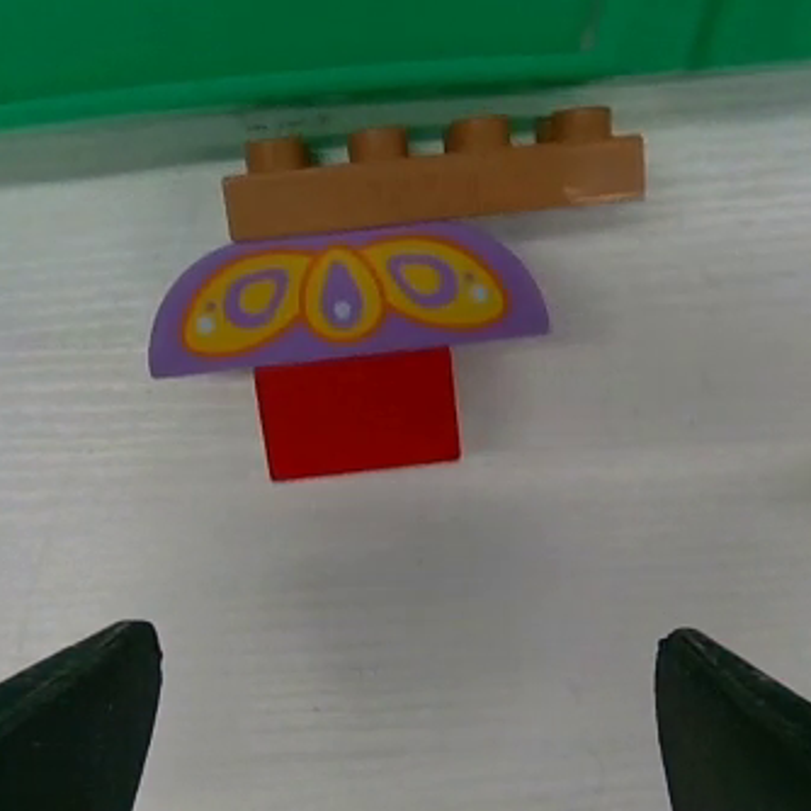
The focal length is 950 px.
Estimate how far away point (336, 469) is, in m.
0.153
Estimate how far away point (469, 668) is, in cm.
20.3
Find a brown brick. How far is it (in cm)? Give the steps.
Position in the image: (433, 178)
Endpoints: (223, 192), (643, 150)
Span in pixels = √((643 − 223)² + (192 − 150)²) = 422 px
True span ≈ 6.2 cm
Depth = focal length × true span / span in pixels = 950 × 6.2 / 422 = 14.0 cm
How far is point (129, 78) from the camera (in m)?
0.128
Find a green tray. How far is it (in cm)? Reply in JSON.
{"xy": [275, 25], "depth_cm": 12.3}
